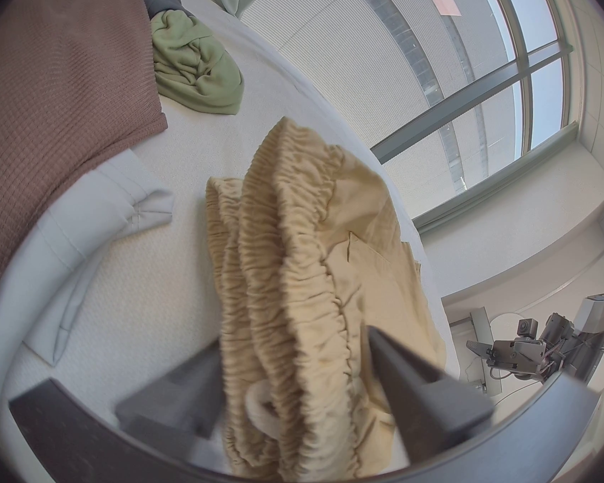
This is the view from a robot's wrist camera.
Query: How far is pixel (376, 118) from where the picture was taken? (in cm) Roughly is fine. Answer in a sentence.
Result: In this image, the depth of pixel (376, 118) is roughly 110 cm.
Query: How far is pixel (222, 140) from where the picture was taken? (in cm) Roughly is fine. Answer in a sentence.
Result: In this image, the depth of pixel (222, 140) is roughly 12 cm.
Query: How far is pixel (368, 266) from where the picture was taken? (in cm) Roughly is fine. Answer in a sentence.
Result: In this image, the depth of pixel (368, 266) is roughly 15 cm.
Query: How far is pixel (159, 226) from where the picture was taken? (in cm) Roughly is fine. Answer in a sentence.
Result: In this image, the depth of pixel (159, 226) is roughly 7 cm.
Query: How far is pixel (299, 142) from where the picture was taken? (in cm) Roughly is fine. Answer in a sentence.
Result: In this image, the depth of pixel (299, 142) is roughly 7 cm.
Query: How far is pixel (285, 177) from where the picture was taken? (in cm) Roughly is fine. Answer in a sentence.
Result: In this image, the depth of pixel (285, 177) is roughly 6 cm.
